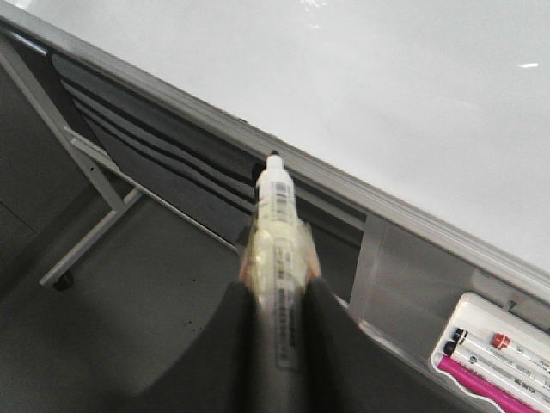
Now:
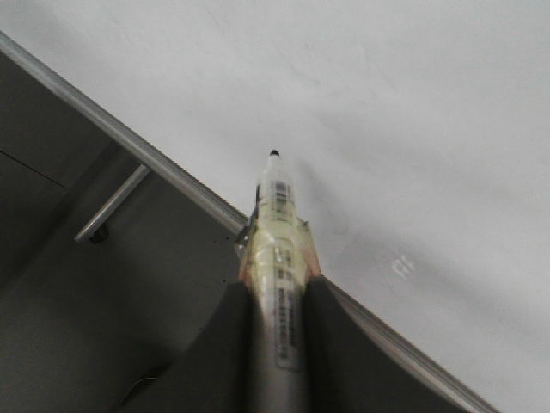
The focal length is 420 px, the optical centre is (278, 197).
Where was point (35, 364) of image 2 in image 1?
out of view
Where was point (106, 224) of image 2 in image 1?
[72, 271]
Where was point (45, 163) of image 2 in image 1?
[20, 203]
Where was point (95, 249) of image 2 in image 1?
[58, 296]
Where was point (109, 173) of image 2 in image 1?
[80, 221]
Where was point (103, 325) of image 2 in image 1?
[60, 374]
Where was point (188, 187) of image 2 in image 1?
[177, 100]
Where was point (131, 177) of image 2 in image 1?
[101, 224]
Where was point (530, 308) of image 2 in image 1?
[413, 105]
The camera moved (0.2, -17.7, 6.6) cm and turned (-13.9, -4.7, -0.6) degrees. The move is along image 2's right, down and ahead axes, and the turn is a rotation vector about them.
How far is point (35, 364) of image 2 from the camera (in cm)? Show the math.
Match in image 1: out of view, so can't triangulate
Depth by eye ≈ 115.1 cm
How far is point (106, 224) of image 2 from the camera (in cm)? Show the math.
Match in image 1: (72, 271)
Lens distortion: small
Without the rotation = (72, 271) rotated by (13.9, 4.7, 0.6) degrees = (115, 166)
Shift in y = 166 − 224 = -58 px
Pixels from centre = 166 − 197 = -31 px
Depth = (focal length × move down − pixels from centre × move ahead) ÷ shift = (420 × (-17.7) − (-31) × 6.6) ÷ (-58) = (-7434 − (-204.6)) ÷ (-58) = -7229.4 ÷ (-58) = 124.6 cm
